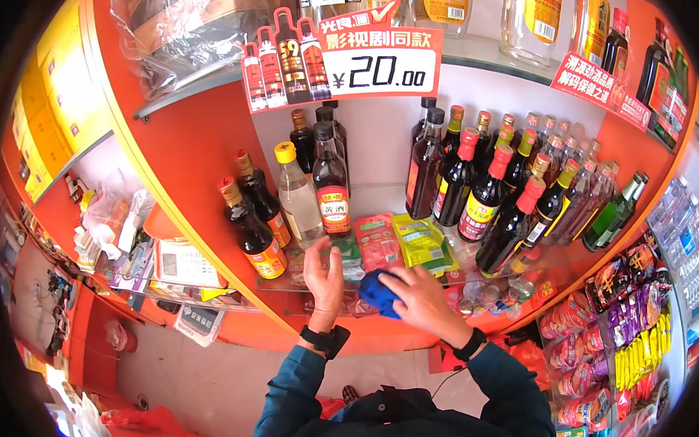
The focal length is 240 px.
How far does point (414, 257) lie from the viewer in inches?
24.78

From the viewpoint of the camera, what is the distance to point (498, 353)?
279 millimetres

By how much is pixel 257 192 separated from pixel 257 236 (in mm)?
78

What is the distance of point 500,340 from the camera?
3.124 feet

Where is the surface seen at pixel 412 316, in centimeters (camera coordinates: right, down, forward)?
(10.1, 16.1, 35.9)

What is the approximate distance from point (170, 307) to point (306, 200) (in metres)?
0.94

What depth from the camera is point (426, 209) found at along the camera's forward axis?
545mm

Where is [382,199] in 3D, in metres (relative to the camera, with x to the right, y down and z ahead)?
(0.095, -0.054, 0.698)

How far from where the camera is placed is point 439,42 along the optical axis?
0.13 meters

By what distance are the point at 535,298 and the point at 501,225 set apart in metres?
0.66

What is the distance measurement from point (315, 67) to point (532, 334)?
4.670 feet

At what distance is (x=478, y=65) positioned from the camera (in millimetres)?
138

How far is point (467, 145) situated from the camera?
381 mm

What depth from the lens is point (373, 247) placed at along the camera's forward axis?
0.66m

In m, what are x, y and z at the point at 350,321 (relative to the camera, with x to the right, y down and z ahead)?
(0.001, 0.658, 1.440)

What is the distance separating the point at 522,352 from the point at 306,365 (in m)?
1.14

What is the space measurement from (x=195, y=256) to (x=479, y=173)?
2.112ft

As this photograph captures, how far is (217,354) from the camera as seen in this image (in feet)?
3.88
